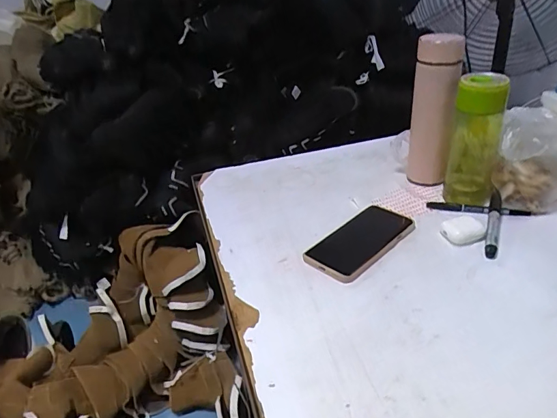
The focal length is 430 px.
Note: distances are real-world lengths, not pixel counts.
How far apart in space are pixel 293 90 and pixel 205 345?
3.400 feet

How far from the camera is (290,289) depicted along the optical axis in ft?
1.75

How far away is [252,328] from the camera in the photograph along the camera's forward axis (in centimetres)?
48.5

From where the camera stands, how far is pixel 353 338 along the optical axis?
46.0 centimetres

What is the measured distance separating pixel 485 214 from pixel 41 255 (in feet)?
5.29

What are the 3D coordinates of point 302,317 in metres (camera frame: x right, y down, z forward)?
(0.027, 0.123, 0.487)

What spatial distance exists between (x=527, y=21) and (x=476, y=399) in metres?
1.21

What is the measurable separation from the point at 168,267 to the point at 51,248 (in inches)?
22.38

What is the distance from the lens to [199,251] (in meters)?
1.34

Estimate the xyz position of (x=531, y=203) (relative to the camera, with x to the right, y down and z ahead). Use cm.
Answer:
(37.5, -0.8, 64.0)

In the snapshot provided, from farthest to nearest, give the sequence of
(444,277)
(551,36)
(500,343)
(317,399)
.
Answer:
1. (551,36)
2. (444,277)
3. (500,343)
4. (317,399)

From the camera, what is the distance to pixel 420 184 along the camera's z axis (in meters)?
0.74

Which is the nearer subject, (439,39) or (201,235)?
(439,39)

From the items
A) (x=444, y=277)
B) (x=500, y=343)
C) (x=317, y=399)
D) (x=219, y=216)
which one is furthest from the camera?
(x=219, y=216)

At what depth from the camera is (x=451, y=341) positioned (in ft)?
1.49

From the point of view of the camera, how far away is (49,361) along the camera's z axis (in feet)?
4.35

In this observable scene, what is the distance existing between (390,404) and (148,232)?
1.17 metres

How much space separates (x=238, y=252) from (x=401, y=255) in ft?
0.74

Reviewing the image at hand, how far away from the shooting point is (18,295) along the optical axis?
5.628ft

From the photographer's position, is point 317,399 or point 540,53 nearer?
point 317,399

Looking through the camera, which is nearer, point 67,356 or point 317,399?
point 317,399

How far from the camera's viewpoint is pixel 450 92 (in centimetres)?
65.0

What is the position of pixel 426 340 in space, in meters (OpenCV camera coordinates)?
(0.157, 0.139, 0.458)
